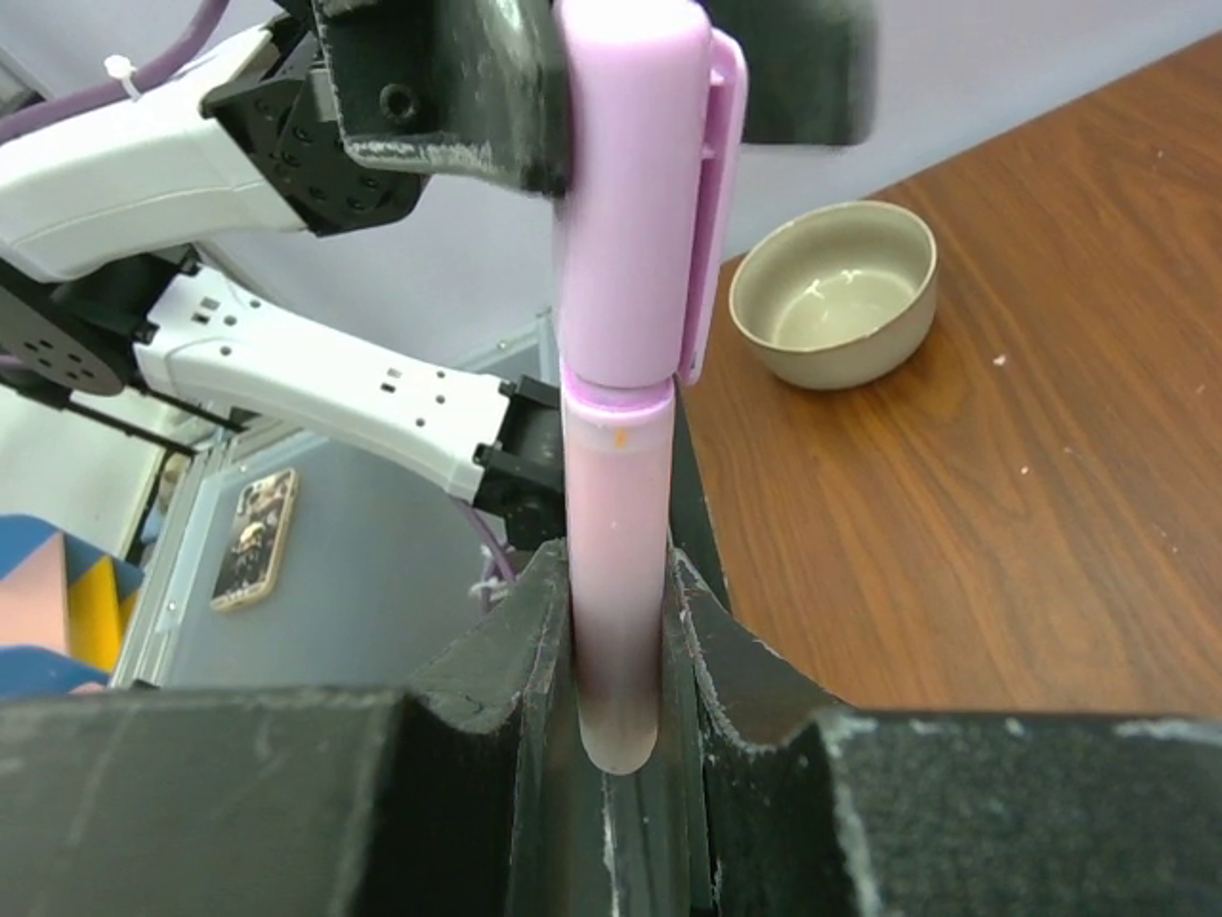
**Question:** For the log: distance between the beige bowl located at (833, 297) and the pink marker located at (659, 77) in mm? Roughly is fine.
**Answer:** 537mm

**Question:** Could you tell me whether the beige bowl would fit into a gap 310mm wide?
**Answer:** Yes

**Question:** Ranking the beige bowl and the pink marker by distance from the camera, which comes out farther?
**Answer:** The beige bowl

